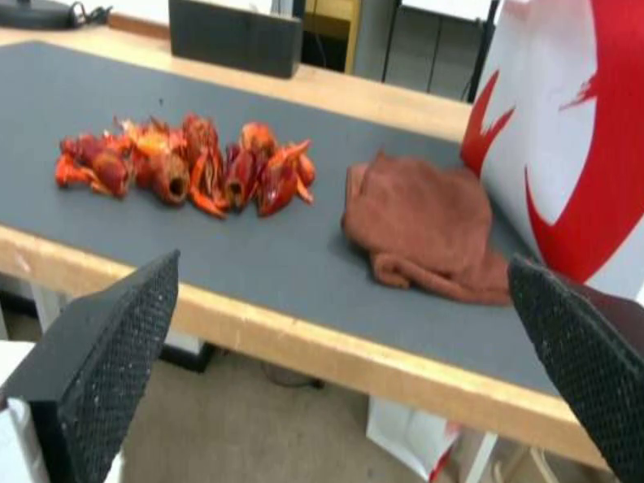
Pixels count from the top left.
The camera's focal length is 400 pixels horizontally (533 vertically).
Give the depth of the folded rust-brown towel at (426, 225) relative to the camera. (in m) Just the number. 0.338
Give the depth of the red-orange shrimp at (181, 165) relative to the camera. (in m) Just the number. 0.320
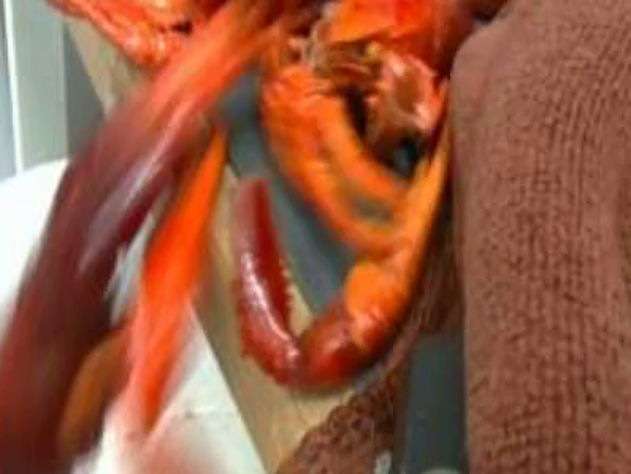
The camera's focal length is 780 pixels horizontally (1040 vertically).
Give the depth of the towel at (630, 197) relative to the camera. (in m) Just the number. 0.106
Give the depth of pixel (34, 141) relative to the camera. (in m) Just the number. 0.909
